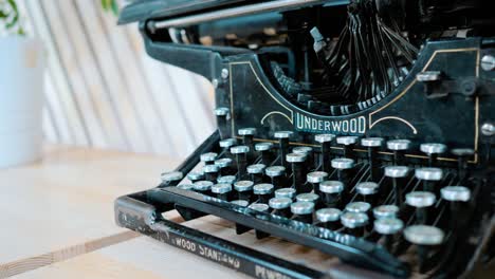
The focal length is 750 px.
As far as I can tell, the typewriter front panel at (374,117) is 62 cm from the camera.
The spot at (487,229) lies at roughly 50 cm from the camera.
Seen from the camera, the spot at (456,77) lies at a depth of 57 cm.
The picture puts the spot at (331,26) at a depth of 76 cm.
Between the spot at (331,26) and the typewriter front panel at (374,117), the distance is 17 cm.
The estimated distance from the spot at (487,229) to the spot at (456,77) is 13 cm.
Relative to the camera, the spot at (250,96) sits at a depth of 74 cm.
